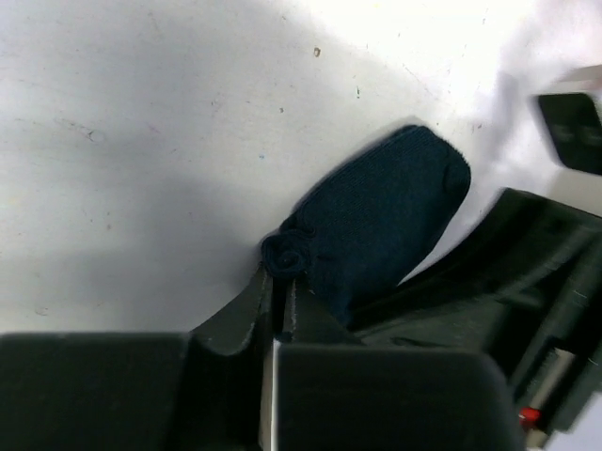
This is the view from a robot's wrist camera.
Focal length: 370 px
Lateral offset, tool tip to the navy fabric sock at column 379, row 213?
right 4.2 centimeters
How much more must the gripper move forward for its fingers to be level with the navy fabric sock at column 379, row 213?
3.2 centimeters
